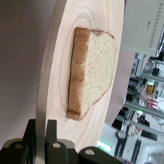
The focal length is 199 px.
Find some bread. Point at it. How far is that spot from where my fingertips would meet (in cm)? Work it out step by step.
Where the fingertips would meet: pixel (41, 138), depth ≈ 16.4 cm
Bread: pixel (89, 73), depth ≈ 23.7 cm
Ahead = object depth − fingertip depth = 23.7 − 16.4 = 7.3 cm
Right of the fingertips ≈ 5.3 cm
Down from the fingertips ≈ -5.1 cm
Distance = √(ahead² + right² + down²) = √(7.3² + 5.3² + (-5.1)²) = 10.4 cm
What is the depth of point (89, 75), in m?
0.237
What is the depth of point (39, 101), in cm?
13.5
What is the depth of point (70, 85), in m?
0.234
